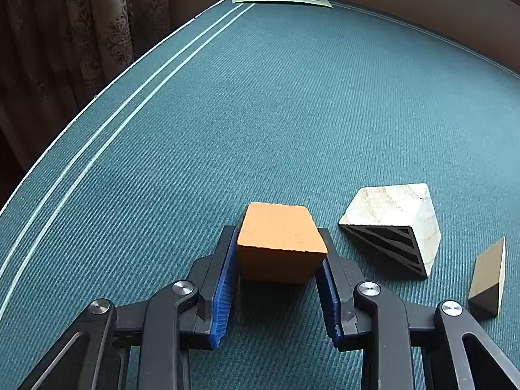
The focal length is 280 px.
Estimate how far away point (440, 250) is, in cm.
13.4
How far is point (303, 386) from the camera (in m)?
0.09
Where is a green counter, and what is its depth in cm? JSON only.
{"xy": [319, 108], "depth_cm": 20.2}
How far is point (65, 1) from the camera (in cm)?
39.4
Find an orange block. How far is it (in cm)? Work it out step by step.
Pixel: (281, 247)
Edges: (237, 240), (325, 246)
Apparent size = sqrt((325 - 237)**2 + (246 - 240)**2) = 88 px
Physical size ~ 3.1 cm
Distance from the camera = focal length * physical size / apparent size = 280 * 3.1 / 88 = 9.9 cm
